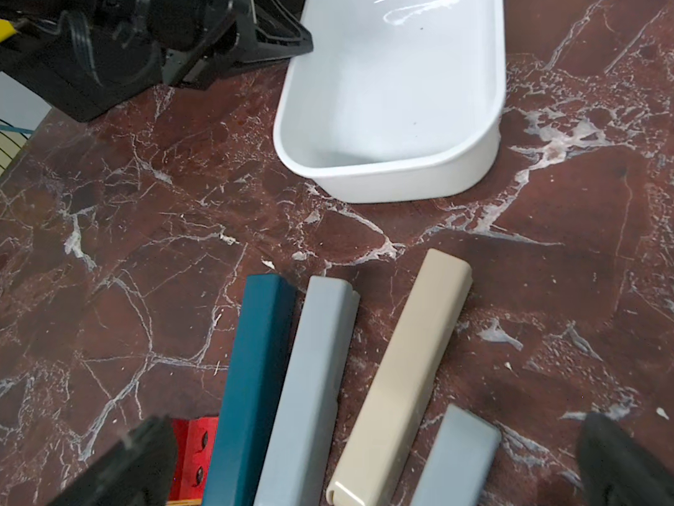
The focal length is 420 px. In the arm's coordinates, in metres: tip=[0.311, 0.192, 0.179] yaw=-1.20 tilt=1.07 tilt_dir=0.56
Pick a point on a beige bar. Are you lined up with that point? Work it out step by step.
Beige bar: at (371, 461)
Spot straight below the gripper: (464, 468)
Gap right in the picture ≈ -0.049 m
Gap up in the picture ≈ 0.003 m
Picture right, in the arm's axes = (cos(yaw), sin(yaw)) = (cos(-1.20), sin(-1.20)) = (0.362, -0.932)
Picture up, in the arm's axes = (-sin(yaw), cos(yaw)) = (0.932, 0.362)
Move = gap right * picture right + gap up * picture up = -0.049 * (0.362, -0.932) + 0.003 * (0.932, 0.362) = (-0.015, 0.047) m
New position = tip + move = (0.311, 0.192) + (-0.015, 0.047) = (0.296, 0.239) m
Length of the move = sqrt((-0.015)^2 + 0.047^2) = 0.049 m
Lined up (within 0.02 m)? 0.049 >= 0.02, so no
